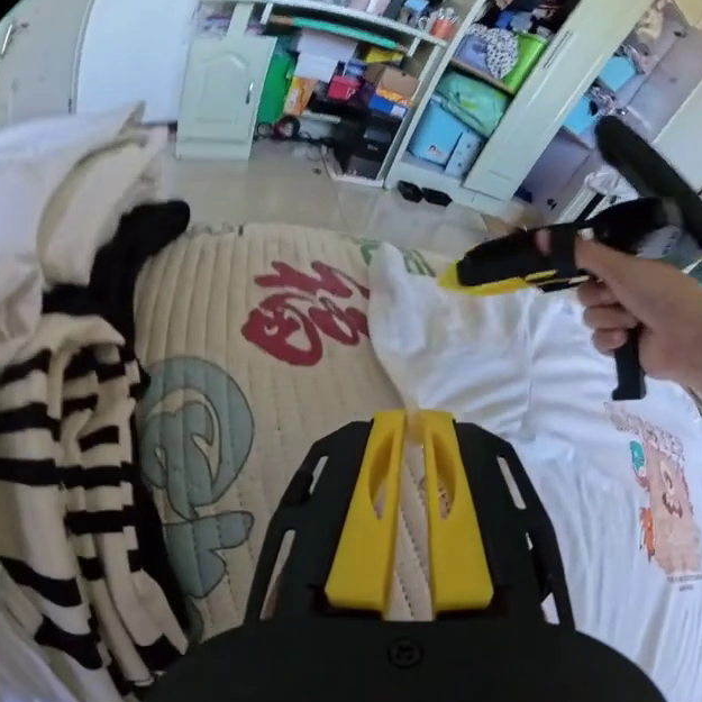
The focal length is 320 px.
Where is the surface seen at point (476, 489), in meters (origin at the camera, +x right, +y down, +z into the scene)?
(0.034, 0.038, 0.076)

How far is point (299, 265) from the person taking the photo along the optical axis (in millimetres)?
305

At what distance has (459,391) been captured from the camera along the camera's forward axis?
0.255 metres

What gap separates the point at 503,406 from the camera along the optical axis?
258mm

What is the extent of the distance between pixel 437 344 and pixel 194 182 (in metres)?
1.714

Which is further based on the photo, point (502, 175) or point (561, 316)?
point (502, 175)

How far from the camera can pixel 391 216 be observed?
1.669 m

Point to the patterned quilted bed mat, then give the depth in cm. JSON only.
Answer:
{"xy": [242, 394], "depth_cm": 20.4}

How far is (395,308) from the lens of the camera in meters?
0.304

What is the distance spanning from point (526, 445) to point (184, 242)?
0.374 meters

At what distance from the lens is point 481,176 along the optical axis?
1.869 m

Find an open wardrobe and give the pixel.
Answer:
[500, 69]

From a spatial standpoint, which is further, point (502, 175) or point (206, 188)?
point (502, 175)

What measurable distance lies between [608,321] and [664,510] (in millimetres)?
316

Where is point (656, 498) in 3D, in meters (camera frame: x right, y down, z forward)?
(0.369, 0.168, 0.233)

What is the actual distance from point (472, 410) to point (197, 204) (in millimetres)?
1533

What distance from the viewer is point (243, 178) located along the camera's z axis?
1.563 metres

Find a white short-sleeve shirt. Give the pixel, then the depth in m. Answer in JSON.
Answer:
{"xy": [600, 484], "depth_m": 0.226}

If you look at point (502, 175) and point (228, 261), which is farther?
point (502, 175)

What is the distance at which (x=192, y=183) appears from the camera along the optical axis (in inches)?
56.59
